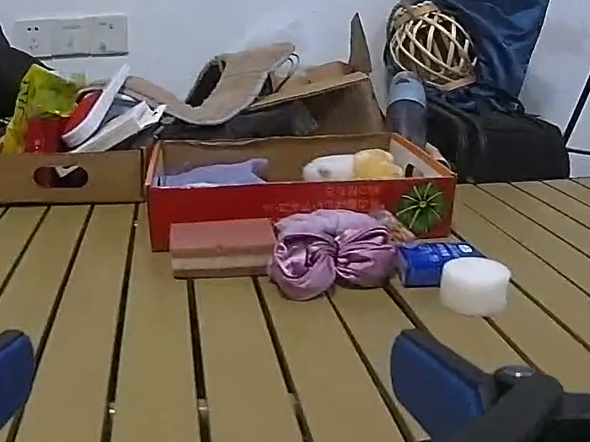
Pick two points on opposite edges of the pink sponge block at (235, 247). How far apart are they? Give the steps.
Physical size ≈ 9.6 cm
Endpoints: (170, 251), (274, 245)
Size in the image = √((274 − 170)² + (251 − 245)²) = 104 px
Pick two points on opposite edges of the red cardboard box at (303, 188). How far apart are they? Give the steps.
Physical size ≈ 32.6 cm
Endpoints: (147, 196), (455, 181)
Size in the image = √((455 − 147)² + (196 − 181)²) = 308 px
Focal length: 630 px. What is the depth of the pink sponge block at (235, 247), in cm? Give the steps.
Distance = focal length × physical size ÷ size in the image = 630 × 9.6 ÷ 104 = 58.2 cm
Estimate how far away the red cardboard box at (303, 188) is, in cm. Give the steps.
Distance = focal length × physical size ÷ size in the image = 630 × 32.6 ÷ 308 = 66.7 cm
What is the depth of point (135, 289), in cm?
56.9
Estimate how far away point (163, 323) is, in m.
0.500
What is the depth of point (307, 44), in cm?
138.7
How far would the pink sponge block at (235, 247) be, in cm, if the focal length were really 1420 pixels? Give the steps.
Distance = focal length × physical size ÷ size in the image = 1420 × 9.6 ÷ 104 = 131.1 cm
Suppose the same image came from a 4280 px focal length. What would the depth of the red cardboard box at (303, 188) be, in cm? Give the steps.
Distance = focal length × physical size ÷ size in the image = 4280 × 32.6 ÷ 308 = 453.0 cm
